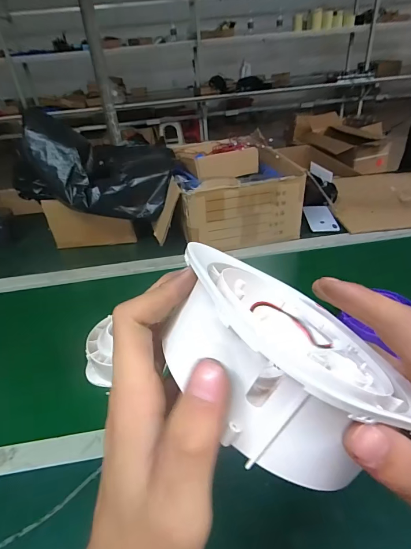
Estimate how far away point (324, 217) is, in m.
0.938
